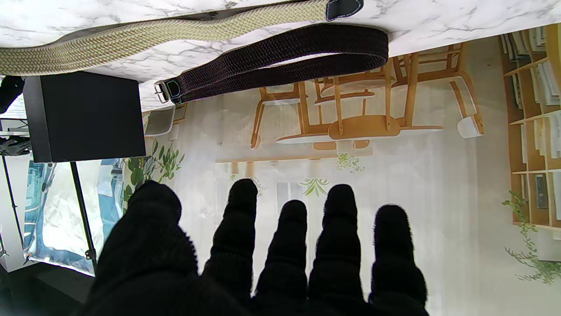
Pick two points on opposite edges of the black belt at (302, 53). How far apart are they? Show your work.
Real span: about 34.7 cm
Edge pixels: (177, 76), (387, 39)
Span in the image = sqrt((387 - 177)^2 + (76 - 39)^2) = 213 px
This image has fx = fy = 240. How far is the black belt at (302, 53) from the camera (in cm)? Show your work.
Depth = focal length * real span / span in the image = 240 * 34.7 / 213 = 39.1 cm
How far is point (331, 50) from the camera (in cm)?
29.0
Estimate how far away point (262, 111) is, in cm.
74.9
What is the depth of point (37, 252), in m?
1.800
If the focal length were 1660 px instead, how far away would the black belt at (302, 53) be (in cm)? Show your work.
Depth = focal length * real span / span in the image = 1660 * 34.7 / 213 = 270.4 cm
